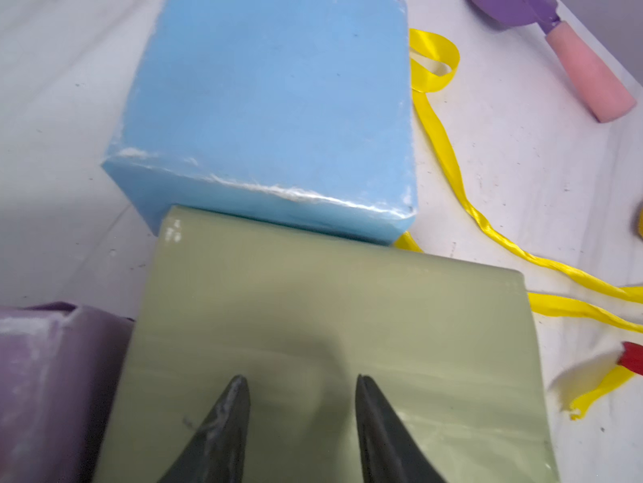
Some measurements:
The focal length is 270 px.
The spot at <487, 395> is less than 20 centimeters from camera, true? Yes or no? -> Yes.
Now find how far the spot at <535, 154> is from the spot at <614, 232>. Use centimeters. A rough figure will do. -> 9 centimeters.
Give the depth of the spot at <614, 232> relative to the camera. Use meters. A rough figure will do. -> 0.25 meters.
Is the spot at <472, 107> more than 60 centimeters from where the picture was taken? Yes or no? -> No.
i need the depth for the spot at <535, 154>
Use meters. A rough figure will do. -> 0.26 meters.
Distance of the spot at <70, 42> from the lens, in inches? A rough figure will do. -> 7 inches.
